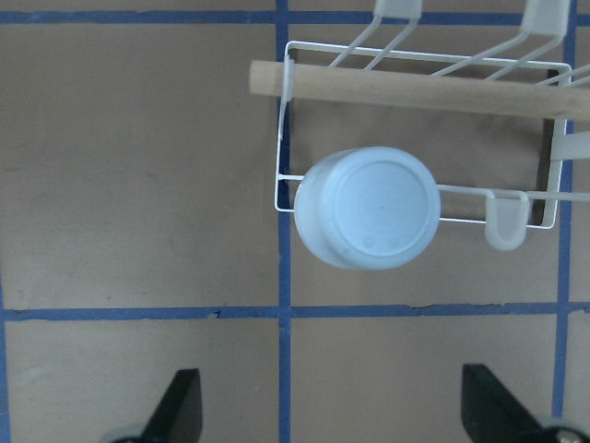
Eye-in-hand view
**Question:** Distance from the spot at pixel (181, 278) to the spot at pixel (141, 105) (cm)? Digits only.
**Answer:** 14

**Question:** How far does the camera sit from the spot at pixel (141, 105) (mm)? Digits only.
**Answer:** 343

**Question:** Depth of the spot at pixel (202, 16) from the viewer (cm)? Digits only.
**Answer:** 34

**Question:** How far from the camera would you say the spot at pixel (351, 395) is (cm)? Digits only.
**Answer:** 37

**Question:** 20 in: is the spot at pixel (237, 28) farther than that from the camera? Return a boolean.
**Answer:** false

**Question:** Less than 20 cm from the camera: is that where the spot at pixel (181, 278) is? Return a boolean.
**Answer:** false

